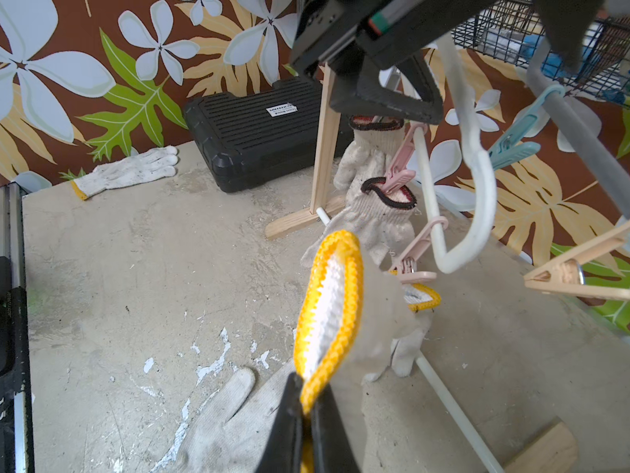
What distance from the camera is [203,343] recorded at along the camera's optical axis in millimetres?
363

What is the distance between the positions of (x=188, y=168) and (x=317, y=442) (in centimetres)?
62.3

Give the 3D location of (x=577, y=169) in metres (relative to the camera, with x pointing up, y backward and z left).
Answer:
(0.092, -0.405, -0.385)

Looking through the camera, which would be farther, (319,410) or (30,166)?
(30,166)

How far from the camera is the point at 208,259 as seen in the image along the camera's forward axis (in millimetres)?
446

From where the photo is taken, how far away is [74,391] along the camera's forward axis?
317 mm

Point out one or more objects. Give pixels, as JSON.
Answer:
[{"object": "white glove", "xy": [332, 302]}, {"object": "white hanger", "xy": [479, 176]}]

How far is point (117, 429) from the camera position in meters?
0.298

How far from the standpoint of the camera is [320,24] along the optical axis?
109 mm

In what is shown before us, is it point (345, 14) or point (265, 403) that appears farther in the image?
point (265, 403)

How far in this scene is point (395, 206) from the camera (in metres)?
0.266

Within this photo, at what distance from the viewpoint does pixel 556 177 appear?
0.429 metres

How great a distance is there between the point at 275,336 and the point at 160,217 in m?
0.315

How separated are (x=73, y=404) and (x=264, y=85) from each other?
74.3cm

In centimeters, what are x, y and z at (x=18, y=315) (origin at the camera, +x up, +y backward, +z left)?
(-10.7, -36.6, 43.0)

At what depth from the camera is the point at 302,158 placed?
1.869 ft

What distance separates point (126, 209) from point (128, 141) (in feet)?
0.687

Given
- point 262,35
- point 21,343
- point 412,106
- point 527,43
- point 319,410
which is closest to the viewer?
point 319,410
